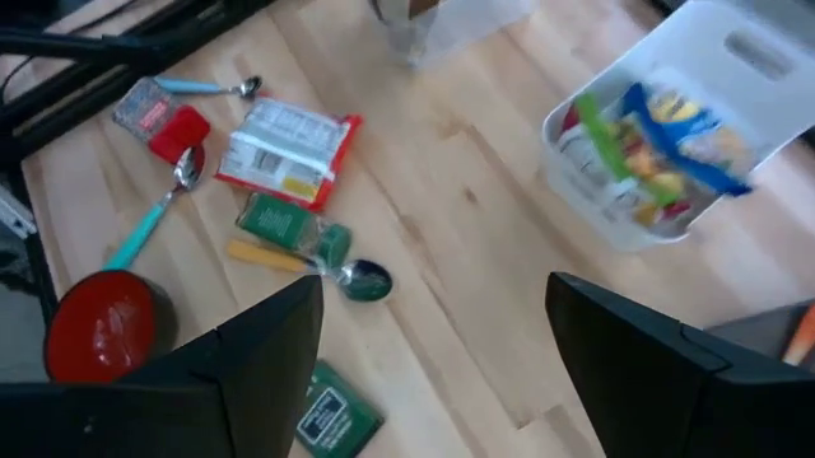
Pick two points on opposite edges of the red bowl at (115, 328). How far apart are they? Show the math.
Physical size ≈ 11.0 cm
Edges: (51, 326), (176, 326)
Size in pixels = 176 - 51 = 125 px
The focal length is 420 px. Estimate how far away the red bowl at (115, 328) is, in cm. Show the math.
Distance from the camera = focal length · physical size / size in pixels = 420 · 11.0 / 125 = 37.0 cm
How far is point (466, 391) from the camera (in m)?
0.365
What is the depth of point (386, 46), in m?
0.483
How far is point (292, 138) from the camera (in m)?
0.425
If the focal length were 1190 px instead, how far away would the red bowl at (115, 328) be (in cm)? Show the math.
Distance from the camera = focal length · physical size / size in pixels = 1190 · 11.0 / 125 = 104.7 cm
